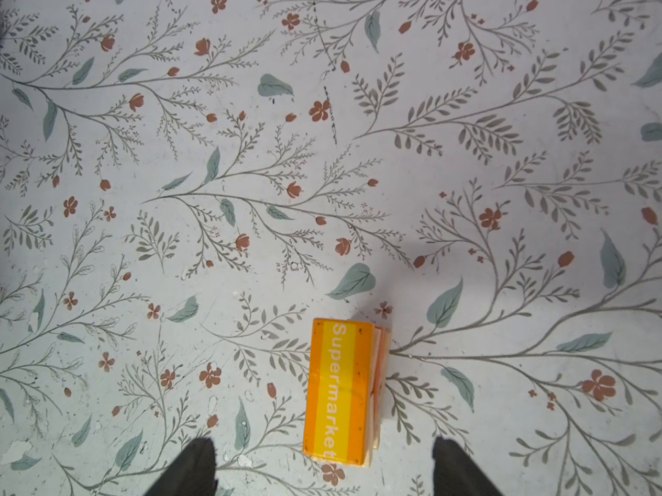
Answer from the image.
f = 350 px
Q: Of the point at <222, 57> and the point at <356, 303>, which one is farther from the camera?
A: The point at <222, 57>.
Q: Give the 3D distance separating the point at <222, 57> and the point at <365, 97>.
A: About 13.1cm.
Q: what's the real distance the point at <113, 121> to the point at <483, 403>
A: About 36.2cm.
